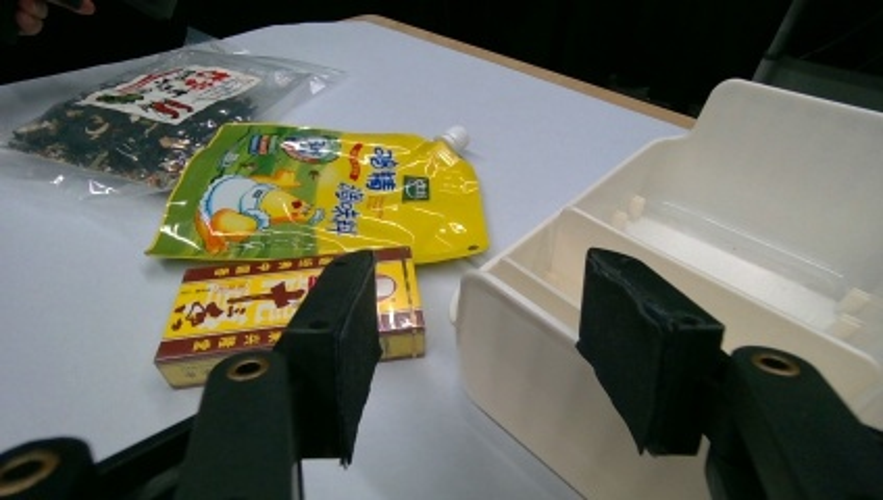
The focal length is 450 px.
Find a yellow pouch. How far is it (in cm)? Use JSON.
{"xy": [290, 192], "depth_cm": 29.7}
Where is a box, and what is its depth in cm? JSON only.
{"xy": [240, 296], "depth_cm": 22.4}
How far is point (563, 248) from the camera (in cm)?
23.0
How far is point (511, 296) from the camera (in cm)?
13.5
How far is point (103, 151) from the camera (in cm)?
33.3
